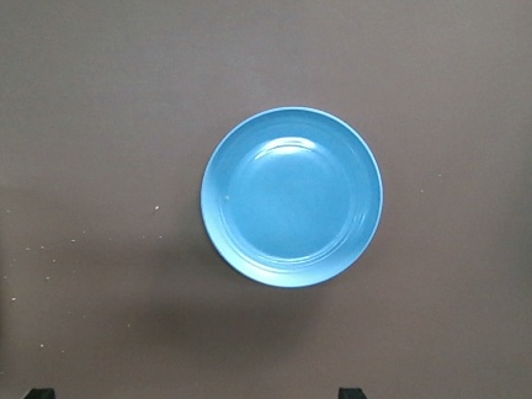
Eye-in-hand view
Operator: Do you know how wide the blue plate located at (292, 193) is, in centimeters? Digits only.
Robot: 19.8
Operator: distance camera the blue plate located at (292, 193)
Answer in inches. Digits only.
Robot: 21.1
